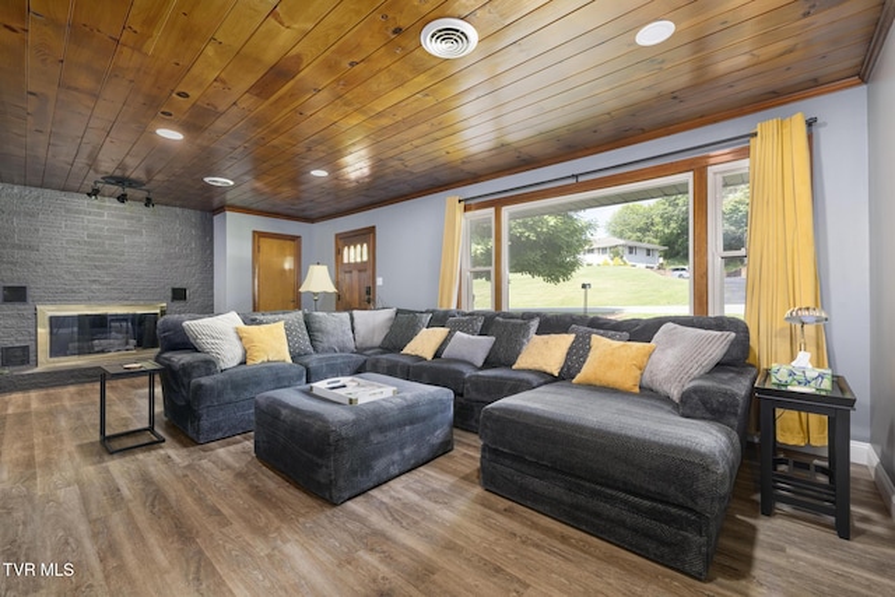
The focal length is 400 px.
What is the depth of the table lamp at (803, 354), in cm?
211.9
